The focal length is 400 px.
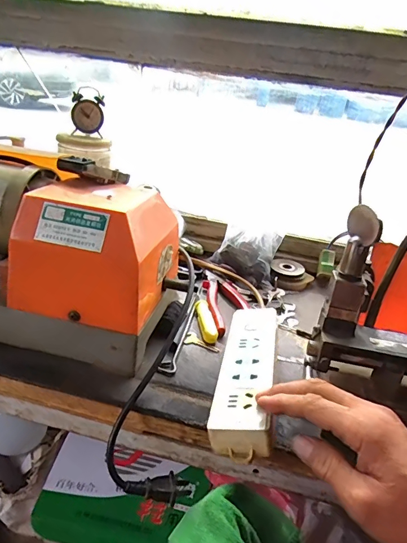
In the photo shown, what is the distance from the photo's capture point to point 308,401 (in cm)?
29.8

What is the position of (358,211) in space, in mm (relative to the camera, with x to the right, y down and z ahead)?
(132, -50, 342)

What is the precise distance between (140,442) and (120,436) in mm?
22

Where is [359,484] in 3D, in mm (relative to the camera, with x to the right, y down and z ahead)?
(101, 137, 261)

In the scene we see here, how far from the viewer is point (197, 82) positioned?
610 mm

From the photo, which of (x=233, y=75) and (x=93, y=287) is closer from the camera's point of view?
(x=93, y=287)

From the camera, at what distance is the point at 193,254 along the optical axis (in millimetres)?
677

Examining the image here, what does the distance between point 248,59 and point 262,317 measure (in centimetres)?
36.4

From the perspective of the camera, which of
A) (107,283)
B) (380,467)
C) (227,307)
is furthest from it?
(227,307)

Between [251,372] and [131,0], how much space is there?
1.726 ft

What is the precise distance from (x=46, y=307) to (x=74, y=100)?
35.4cm

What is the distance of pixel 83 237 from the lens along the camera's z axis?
37.3cm

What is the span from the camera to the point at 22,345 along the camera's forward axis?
1.392ft

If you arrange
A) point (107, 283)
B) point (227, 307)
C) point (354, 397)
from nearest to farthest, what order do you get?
point (354, 397) < point (107, 283) < point (227, 307)

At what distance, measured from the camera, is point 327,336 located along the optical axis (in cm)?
35.1

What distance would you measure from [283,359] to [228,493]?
196 millimetres

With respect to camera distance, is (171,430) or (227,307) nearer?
(171,430)

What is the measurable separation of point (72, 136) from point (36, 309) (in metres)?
0.309

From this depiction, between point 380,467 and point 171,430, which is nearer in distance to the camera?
point 380,467

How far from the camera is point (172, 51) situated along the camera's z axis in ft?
1.912

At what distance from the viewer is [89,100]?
59.7 cm

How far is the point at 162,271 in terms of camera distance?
0.450 meters

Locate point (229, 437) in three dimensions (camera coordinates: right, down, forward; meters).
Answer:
(0.021, 0.135, 0.329)
